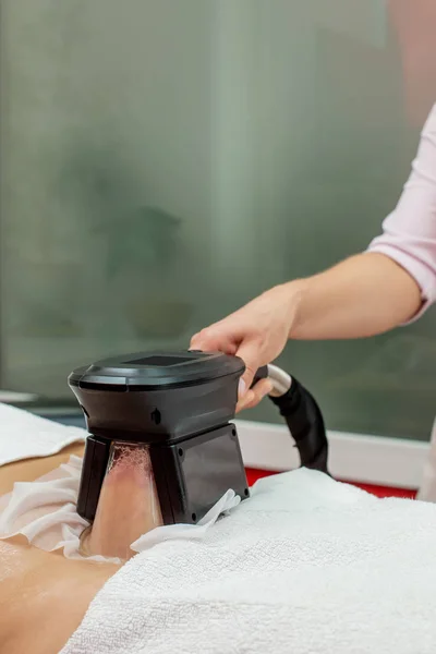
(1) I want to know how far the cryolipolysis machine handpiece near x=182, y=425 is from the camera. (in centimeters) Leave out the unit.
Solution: 113.4
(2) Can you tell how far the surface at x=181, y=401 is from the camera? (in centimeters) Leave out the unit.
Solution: 111.8
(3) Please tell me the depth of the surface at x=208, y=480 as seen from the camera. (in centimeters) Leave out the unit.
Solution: 117.4
